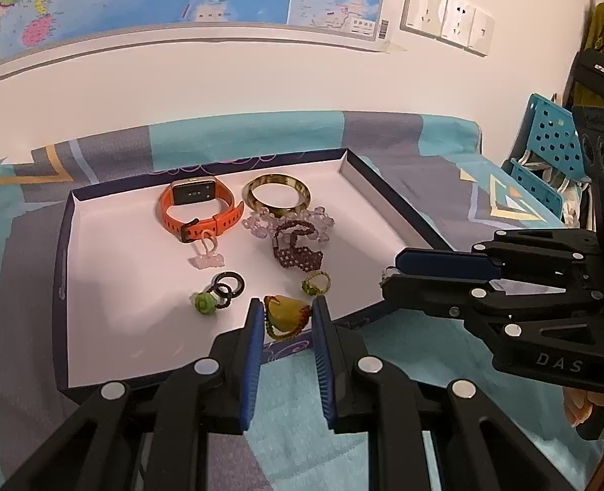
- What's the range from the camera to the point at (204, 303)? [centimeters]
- The point at (204, 303) appears at a camera distance of 19.7 cm.
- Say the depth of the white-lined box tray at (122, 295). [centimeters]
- The z-distance from the camera to the white-lined box tray at (122, 295) is 19.5 cm.
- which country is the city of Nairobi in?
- Kenya
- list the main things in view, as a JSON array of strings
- ["shallow box lid", "watch", "bangle", "beaded band", "polka-dot fabric piece", "small hair ties or rings", "gripper jaws", "patterned bed cover", "wall map", "wall switches", "plastic chair"]
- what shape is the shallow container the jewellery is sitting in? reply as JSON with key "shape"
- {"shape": "rectangular"}
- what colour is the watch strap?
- The watch strap is orange.
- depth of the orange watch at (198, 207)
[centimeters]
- The camera sees the orange watch at (198, 207) at a depth of 27.3 cm.
